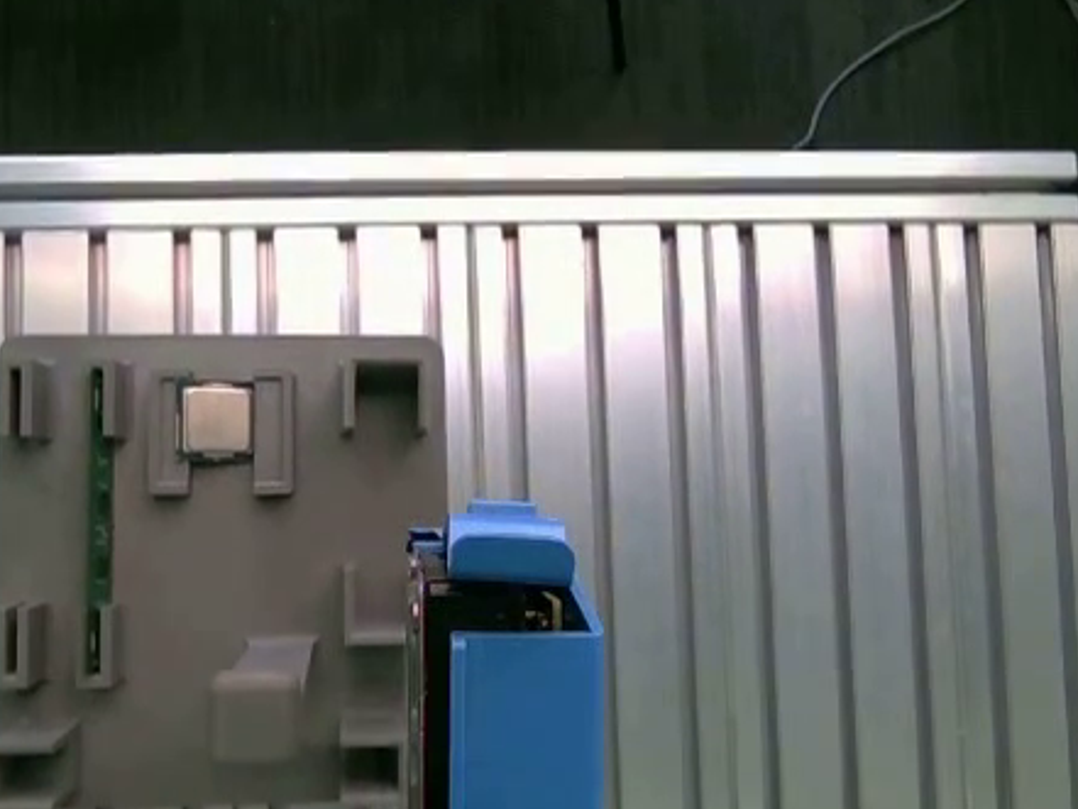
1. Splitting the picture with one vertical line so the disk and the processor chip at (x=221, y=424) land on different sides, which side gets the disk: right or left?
right
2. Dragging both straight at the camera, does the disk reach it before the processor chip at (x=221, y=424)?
yes
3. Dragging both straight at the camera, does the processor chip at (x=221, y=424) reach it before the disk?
no
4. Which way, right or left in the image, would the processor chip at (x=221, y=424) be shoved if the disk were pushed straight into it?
left
